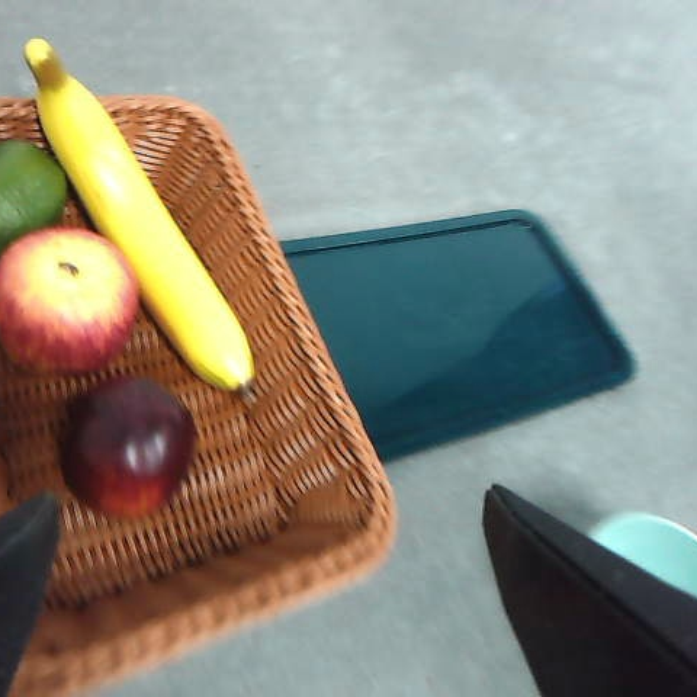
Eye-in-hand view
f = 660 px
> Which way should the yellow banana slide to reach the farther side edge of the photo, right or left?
right
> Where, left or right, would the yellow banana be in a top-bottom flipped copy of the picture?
left
